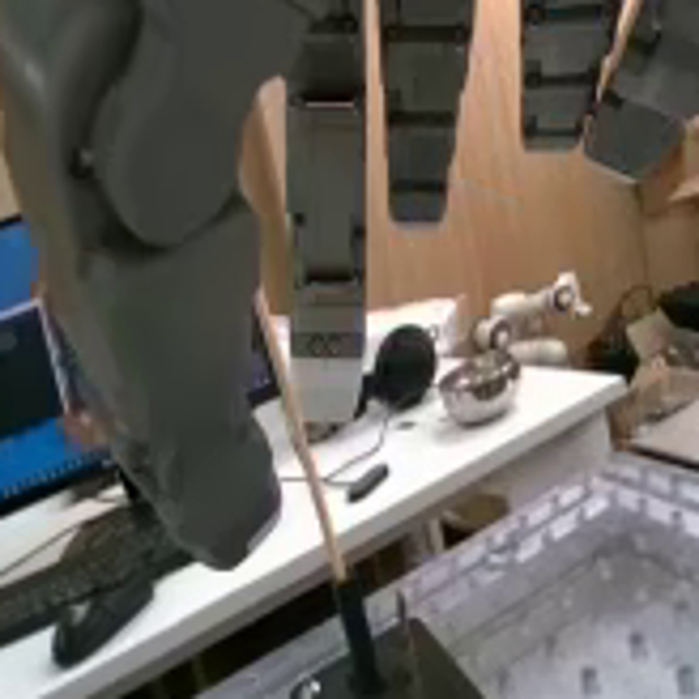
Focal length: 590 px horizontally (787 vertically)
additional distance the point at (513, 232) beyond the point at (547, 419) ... 220 centimetres
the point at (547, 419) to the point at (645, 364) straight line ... 198 centimetres
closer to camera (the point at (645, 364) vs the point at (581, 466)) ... the point at (581, 466)
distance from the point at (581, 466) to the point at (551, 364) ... 195 centimetres
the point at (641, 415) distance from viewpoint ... 200 centimetres
